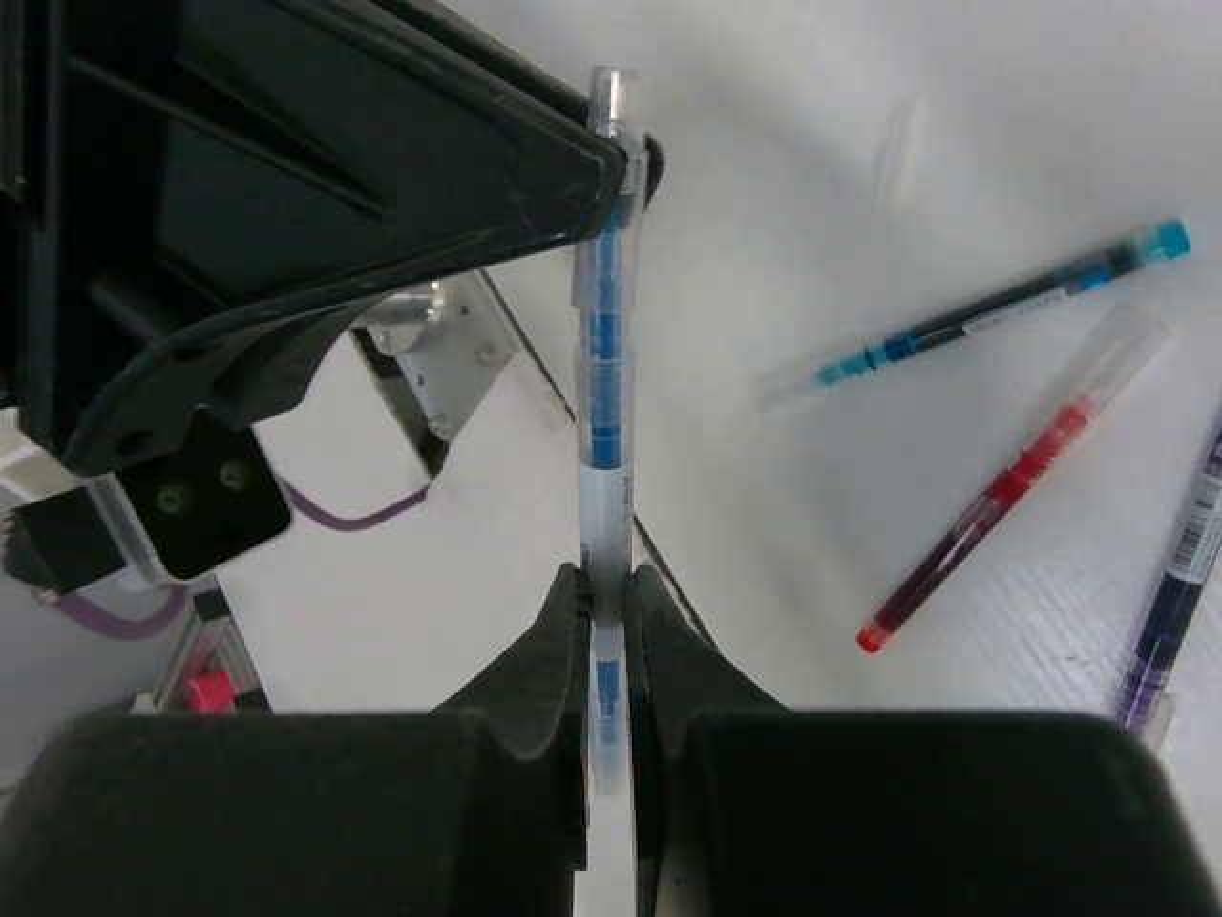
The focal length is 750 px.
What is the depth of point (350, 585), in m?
0.55
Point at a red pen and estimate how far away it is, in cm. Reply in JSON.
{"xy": [1127, 339], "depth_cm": 20.8}
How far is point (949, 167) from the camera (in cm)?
23.2
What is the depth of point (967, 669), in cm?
25.5
